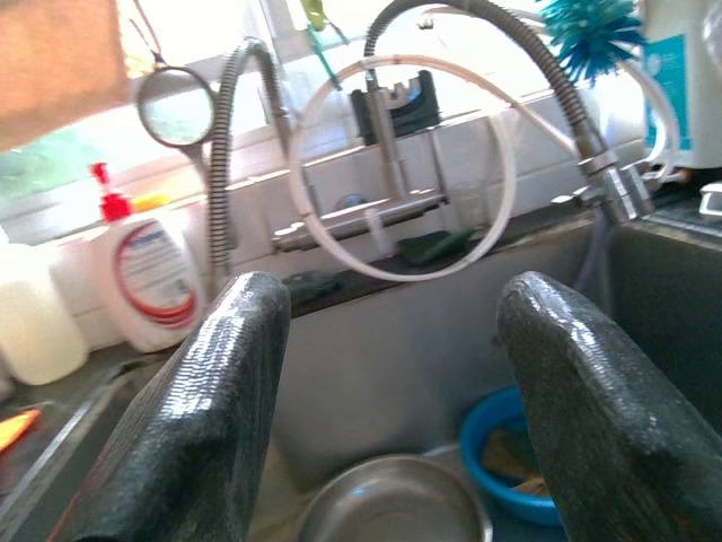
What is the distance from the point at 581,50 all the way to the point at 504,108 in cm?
17.5

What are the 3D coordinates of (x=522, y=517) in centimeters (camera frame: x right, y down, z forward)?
(14.2, 22.6, 39.6)

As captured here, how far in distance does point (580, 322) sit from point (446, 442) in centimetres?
47.3

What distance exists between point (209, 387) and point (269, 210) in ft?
1.35

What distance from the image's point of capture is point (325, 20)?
377 mm

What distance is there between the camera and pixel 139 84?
44.3 centimetres

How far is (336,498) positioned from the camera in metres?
0.47

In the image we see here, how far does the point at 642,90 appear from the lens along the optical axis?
34.1 centimetres

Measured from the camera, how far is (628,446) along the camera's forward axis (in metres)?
0.06

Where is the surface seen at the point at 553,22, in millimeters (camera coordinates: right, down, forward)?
(134, -172, 315)

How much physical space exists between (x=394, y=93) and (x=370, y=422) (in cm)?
35.3

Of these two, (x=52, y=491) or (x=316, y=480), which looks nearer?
(x=52, y=491)

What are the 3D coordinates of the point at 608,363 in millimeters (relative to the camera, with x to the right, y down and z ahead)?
(36, 14, 65)

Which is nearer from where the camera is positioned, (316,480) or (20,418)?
(20,418)

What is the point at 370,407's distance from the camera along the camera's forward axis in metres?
0.48

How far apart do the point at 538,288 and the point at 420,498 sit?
43.7cm

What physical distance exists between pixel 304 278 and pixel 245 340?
15.49 inches

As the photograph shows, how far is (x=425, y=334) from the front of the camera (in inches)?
18.46

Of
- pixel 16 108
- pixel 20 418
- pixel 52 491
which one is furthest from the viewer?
pixel 16 108

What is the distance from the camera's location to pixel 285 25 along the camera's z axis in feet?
1.62

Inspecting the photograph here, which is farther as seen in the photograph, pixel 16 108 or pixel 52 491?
pixel 16 108

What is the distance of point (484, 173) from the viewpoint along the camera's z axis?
0.48 meters

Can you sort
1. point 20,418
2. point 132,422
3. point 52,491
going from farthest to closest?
point 20,418, point 52,491, point 132,422
